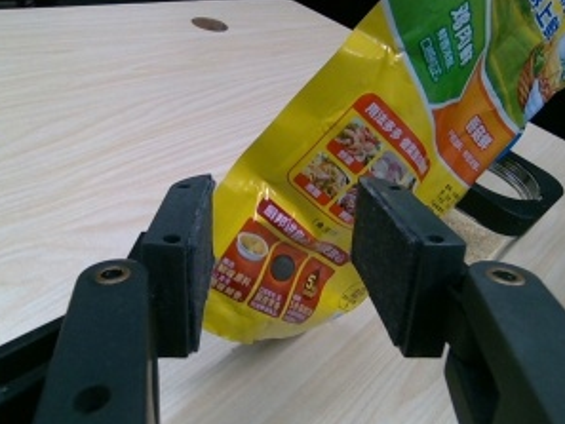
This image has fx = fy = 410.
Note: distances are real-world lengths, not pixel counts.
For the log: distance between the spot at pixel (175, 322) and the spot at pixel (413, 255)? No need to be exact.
Roughly 0.05 m.

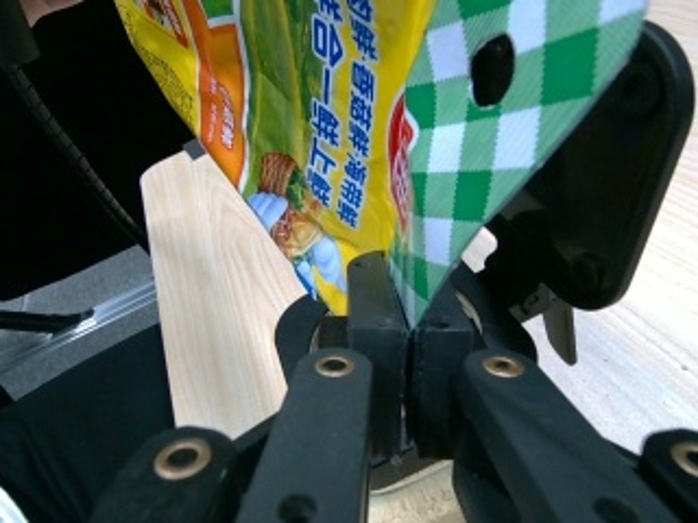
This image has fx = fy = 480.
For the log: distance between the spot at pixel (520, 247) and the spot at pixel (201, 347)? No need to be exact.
Roughly 0.21 m.

